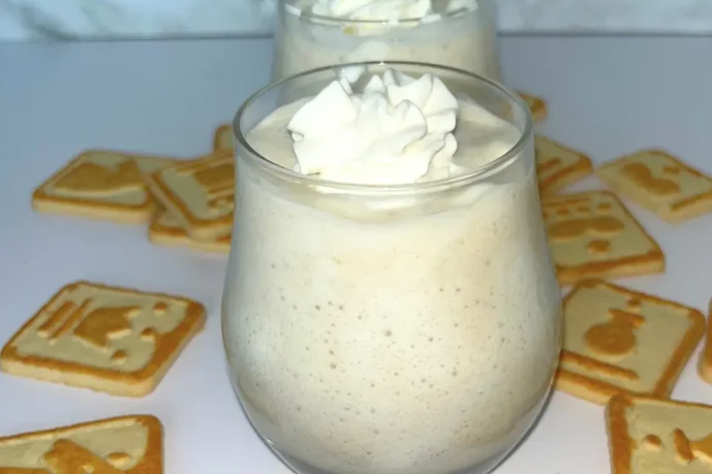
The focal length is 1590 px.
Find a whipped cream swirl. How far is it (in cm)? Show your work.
Position in the image: (378, 130)
Endpoints: (293, 139), (456, 122)
Size in pixels = sqrt((456 - 293)**2 + (139 - 122)**2) = 164 px
Real size ~ 4.0 cm
Depth = focal length * real size / size in pixels = 1590 * 4.0 / 164 = 38.8 cm
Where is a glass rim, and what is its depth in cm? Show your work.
Position in the image: (387, 186)
Endpoints: (234, 139), (532, 134)
Size in pixels = sqrt((532 - 234)**2 + (139 - 134)**2) = 298 px
Real size ~ 7.1 cm
Depth = focal length * real size / size in pixels = 1590 * 7.1 / 298 = 37.9 cm
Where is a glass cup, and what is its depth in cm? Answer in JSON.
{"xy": [391, 309], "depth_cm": 38.3}
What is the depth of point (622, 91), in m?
0.697
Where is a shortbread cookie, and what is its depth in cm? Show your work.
Position in the image: (623, 342)
Endpoints: (562, 347), (702, 335)
Size in pixels = sqrt((702 - 562)**2 + (347 - 335)**2) = 141 px
Real size ~ 4.3 cm
Depth = focal length * real size / size in pixels = 1590 * 4.3 / 141 = 48.5 cm
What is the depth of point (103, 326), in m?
0.506
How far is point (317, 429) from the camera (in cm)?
40.2
